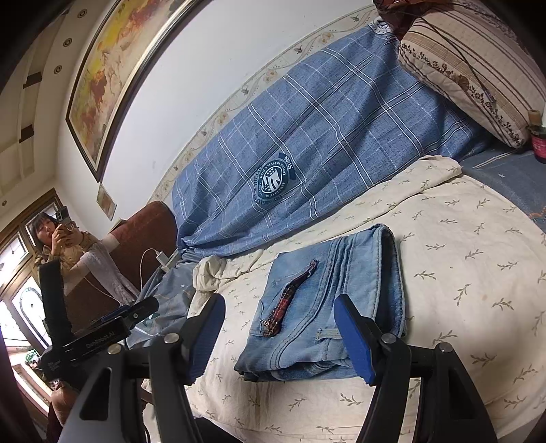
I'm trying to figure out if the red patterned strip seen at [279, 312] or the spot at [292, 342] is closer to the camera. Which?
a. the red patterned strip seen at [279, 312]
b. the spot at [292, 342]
b
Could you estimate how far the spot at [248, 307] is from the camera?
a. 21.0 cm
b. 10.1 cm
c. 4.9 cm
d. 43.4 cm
d
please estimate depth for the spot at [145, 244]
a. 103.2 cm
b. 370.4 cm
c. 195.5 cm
a
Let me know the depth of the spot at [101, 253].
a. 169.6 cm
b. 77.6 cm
b
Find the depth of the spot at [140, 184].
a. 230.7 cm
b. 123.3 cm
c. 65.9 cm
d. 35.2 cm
b
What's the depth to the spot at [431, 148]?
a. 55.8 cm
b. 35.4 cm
b
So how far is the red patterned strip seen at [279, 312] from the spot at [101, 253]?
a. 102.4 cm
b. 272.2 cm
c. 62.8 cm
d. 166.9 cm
a
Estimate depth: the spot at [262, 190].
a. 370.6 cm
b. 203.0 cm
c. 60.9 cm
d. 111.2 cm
c
